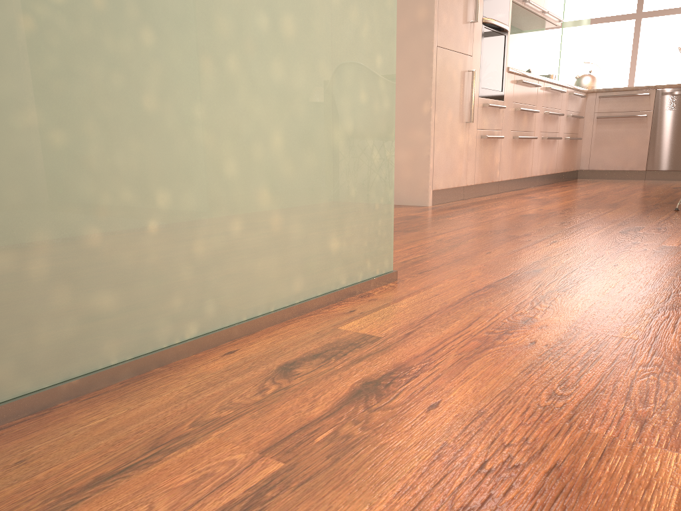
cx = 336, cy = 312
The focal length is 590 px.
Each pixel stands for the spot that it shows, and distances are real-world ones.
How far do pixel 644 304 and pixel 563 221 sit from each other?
155 centimetres

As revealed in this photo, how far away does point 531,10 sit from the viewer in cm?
535

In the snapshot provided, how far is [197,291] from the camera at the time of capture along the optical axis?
40.7 inches

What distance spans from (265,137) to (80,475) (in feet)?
2.32

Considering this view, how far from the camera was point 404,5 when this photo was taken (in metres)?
3.36

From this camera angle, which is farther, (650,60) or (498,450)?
(650,60)

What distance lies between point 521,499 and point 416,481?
109 mm

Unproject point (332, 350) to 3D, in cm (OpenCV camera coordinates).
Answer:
(-1, 7, 105)

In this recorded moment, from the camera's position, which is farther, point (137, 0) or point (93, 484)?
point (137, 0)

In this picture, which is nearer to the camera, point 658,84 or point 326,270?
point 326,270

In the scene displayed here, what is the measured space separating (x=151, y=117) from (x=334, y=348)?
49 cm

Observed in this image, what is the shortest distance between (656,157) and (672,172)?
8.4 inches

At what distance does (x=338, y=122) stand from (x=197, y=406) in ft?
2.45

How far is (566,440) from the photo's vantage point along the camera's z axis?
72 centimetres

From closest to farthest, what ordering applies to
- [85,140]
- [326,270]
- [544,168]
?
[85,140] → [326,270] → [544,168]

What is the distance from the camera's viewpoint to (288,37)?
3.69ft

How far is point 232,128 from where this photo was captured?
3.43 ft

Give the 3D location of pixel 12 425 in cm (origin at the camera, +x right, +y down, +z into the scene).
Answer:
(-43, 15, 78)

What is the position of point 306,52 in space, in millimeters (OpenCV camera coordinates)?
(-58, -520, 1176)

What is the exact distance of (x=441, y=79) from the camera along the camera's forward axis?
345 cm

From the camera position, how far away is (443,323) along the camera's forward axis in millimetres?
1204

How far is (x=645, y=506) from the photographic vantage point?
59 centimetres

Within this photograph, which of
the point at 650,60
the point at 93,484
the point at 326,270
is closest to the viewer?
the point at 93,484
